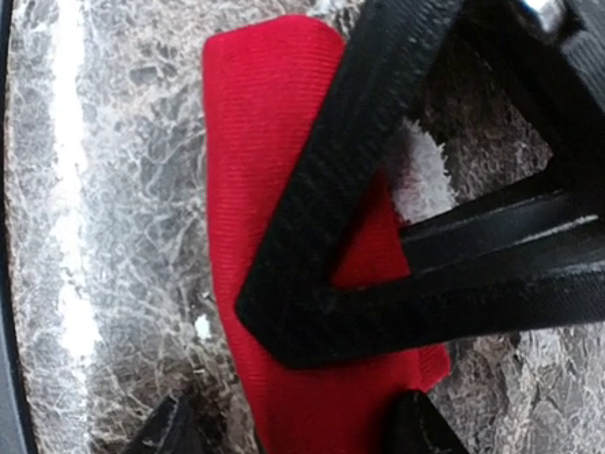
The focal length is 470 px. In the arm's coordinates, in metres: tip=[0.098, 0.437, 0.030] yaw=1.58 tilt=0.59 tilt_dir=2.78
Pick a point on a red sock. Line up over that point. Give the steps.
Red sock: at (331, 428)
Going straight down, the gripper lands at: (295, 418)
Offset right in the picture ≈ 0.006 m
Offset up in the picture ≈ 0.000 m
Picture right, in the arm's axes = (cos(yaw), sin(yaw)) = (cos(1.58), sin(1.58)) = (-0.009, 1.000)
Picture up, in the arm's axes = (-sin(yaw), cos(yaw)) = (-1.000, -0.009)
Move = offset right · picture right + offset up · picture up = 0.006 · (-0.009, 1.000) + 0.000 · (-1.000, -0.009) = (0.000, 0.006) m
Target = tip + move = (0.098, 0.437) + (0.000, 0.006) = (0.098, 0.443) m
Length of the move = √(0.000² + 0.006²) = 0.006 m
Lined up already (within 0.02 m)? 0.006 < 0.02, so yes
